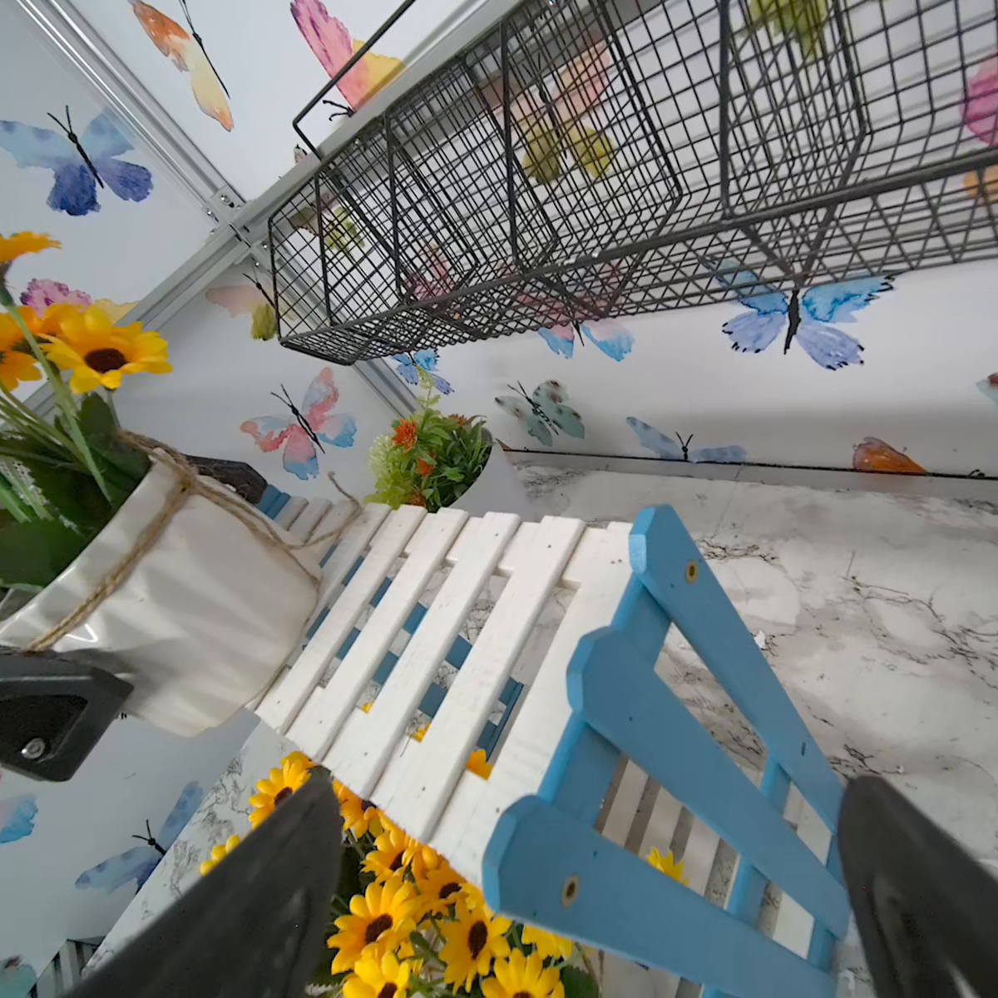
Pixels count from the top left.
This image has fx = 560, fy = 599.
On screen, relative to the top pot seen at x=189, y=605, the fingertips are lower.
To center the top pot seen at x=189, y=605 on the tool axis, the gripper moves 157 mm left and 49 mm down.
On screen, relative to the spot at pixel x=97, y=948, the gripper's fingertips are higher.
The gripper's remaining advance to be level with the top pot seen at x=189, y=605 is 118 mm.
